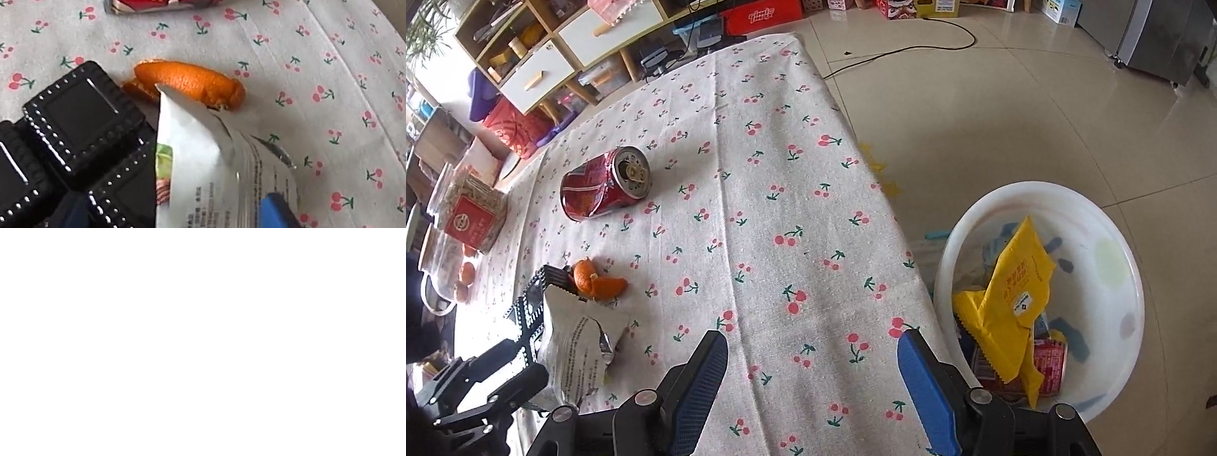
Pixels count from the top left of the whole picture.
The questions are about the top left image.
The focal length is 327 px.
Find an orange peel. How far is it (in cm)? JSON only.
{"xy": [191, 84], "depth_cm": 17.3}
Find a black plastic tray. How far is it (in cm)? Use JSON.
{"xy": [59, 177], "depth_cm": 14.1}
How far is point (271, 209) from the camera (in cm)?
10.1
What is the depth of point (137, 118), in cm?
15.4
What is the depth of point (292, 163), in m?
0.186
